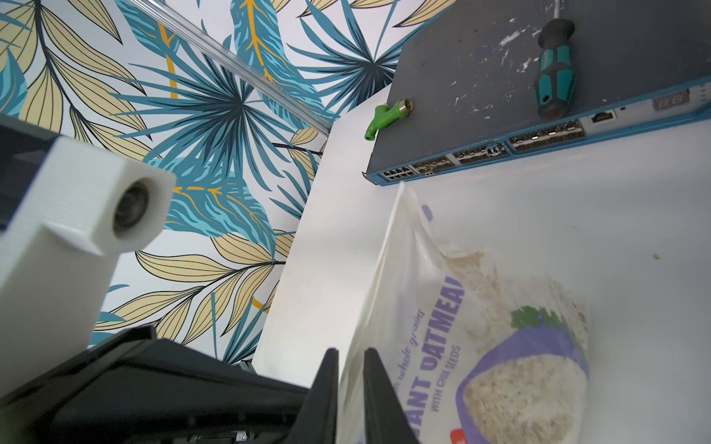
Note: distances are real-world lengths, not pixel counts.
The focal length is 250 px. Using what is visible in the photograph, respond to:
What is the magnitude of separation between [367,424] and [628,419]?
214mm

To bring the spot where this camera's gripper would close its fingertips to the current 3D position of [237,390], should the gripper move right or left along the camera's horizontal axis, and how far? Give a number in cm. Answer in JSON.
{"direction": "left", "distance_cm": 4.1}

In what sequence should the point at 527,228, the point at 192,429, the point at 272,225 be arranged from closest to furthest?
1. the point at 192,429
2. the point at 527,228
3. the point at 272,225

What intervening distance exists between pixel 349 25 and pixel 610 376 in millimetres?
632

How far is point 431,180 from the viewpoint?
0.385 meters

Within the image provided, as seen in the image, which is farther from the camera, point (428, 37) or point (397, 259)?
point (428, 37)

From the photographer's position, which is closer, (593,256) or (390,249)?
(390,249)

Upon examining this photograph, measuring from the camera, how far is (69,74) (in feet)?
1.736

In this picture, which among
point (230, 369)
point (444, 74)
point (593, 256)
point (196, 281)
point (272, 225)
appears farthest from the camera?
point (272, 225)

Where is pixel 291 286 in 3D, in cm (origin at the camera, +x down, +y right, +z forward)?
(16.0, -14.6, 63.0)

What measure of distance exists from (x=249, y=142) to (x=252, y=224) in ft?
0.742

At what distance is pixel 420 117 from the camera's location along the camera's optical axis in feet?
1.277

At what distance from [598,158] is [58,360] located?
373mm

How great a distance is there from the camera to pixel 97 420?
2.75 inches

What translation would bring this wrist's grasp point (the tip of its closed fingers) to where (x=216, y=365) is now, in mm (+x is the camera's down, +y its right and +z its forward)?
(4, -54, 4)

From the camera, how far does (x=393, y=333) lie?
0.105 meters

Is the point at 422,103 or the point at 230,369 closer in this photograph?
the point at 230,369

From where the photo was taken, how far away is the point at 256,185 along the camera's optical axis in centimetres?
75.1

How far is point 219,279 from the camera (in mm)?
683

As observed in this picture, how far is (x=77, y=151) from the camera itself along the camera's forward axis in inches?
2.90

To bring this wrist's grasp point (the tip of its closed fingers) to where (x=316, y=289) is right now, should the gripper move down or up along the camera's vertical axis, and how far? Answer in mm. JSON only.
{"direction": "down", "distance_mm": 91}

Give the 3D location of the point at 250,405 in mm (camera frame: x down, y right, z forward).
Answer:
(61, -34, 87)

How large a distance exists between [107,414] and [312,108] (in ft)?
2.765

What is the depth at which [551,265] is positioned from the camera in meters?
0.228

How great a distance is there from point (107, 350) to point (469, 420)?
16.0cm

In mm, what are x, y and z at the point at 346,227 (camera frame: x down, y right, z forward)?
(17, -7, 527)

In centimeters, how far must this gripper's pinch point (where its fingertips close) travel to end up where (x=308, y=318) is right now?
45.0
